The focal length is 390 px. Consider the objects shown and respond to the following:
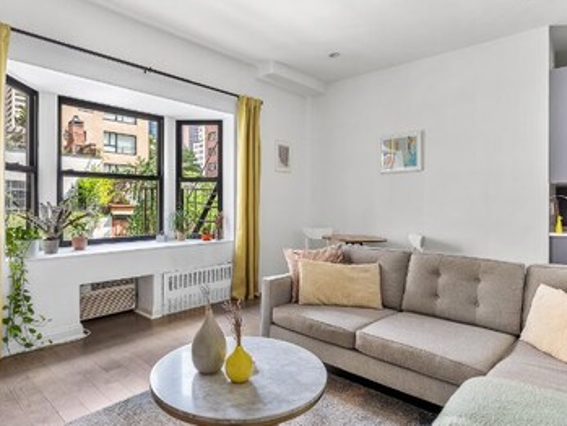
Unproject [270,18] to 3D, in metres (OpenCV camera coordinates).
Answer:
(-0.13, -1.73, 3.36)

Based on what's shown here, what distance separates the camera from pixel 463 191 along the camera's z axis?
13.4 ft

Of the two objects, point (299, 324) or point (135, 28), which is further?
point (135, 28)

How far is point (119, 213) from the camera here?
12.8 feet

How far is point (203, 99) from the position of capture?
393cm

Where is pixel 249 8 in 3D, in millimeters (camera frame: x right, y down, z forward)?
(-298, -1719, 3176)

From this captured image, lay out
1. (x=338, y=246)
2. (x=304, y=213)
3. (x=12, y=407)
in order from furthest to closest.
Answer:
(x=304, y=213)
(x=338, y=246)
(x=12, y=407)

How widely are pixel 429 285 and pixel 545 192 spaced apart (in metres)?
1.80

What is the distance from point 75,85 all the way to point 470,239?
13.1 feet

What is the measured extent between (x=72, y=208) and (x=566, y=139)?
174 inches

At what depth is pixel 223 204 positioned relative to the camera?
4.50m

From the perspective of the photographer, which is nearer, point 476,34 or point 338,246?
point 338,246

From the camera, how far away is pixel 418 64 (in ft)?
14.3

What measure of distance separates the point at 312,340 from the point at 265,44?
9.61 feet

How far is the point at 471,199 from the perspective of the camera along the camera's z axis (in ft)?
13.2

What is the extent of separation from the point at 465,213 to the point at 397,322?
2.15 m

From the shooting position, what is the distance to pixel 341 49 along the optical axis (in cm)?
407

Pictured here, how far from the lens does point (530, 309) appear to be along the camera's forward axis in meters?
2.16

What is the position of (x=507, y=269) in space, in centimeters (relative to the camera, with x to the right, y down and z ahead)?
(131, 32, 238)

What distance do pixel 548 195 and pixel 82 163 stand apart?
4296 millimetres

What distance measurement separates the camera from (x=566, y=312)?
192 cm

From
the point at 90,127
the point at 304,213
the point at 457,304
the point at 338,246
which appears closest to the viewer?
the point at 457,304

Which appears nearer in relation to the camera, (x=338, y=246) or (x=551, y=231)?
(x=338, y=246)
